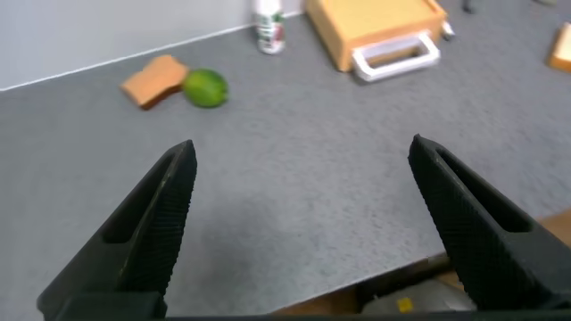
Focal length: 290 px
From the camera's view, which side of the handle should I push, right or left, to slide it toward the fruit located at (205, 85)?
Right.
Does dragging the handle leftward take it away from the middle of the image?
No.
